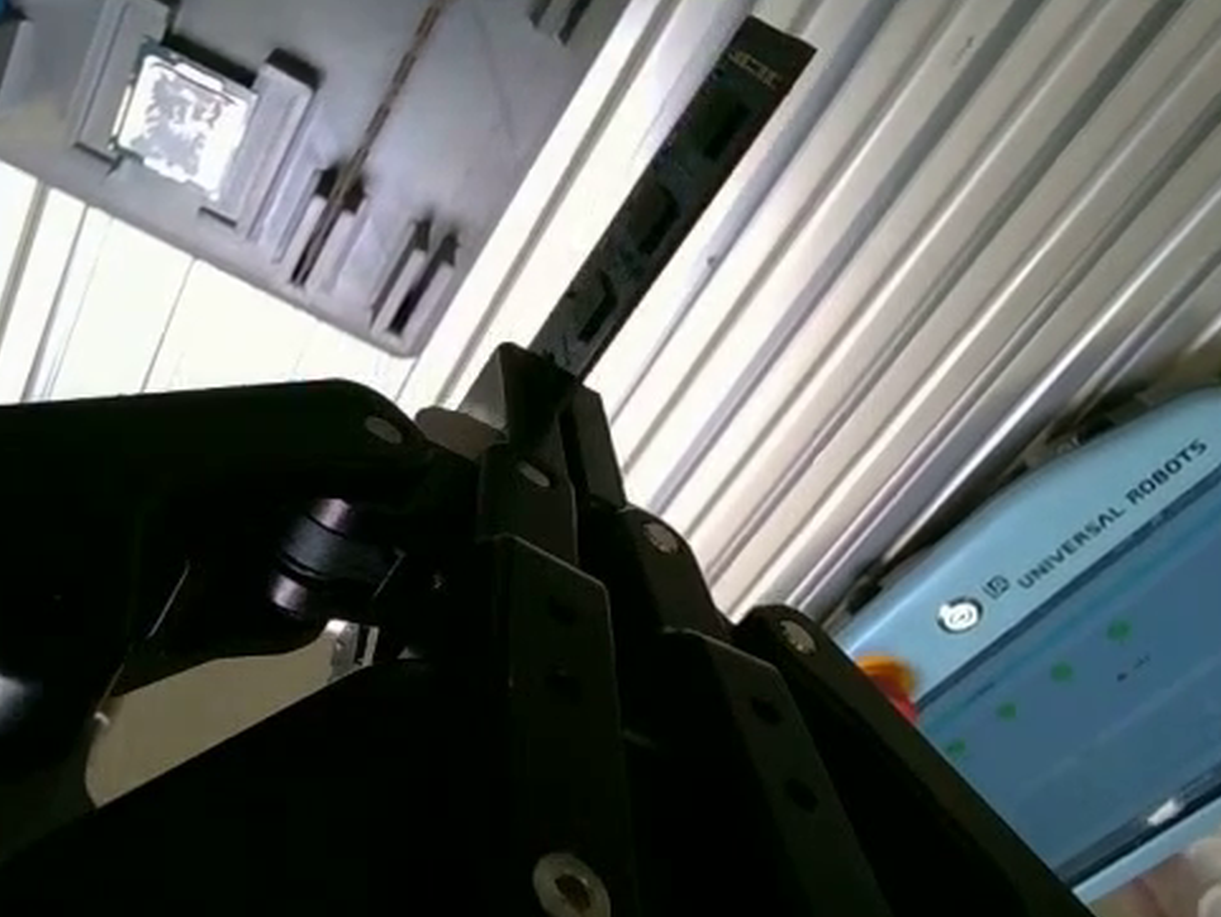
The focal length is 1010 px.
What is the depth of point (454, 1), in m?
0.303
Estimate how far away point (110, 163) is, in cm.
31.9
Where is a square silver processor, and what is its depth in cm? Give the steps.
Position in the image: (181, 122)
Opposite edges: (126, 95), (237, 146)
Apparent size = √((237 − 126)² + (146 − 95)²) = 122 px
Physical size ≈ 3.6 cm
Distance from the camera = focal length × physical size ÷ apparent size = 1010 × 3.6 ÷ 122 = 29.8 cm
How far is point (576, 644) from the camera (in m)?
0.086
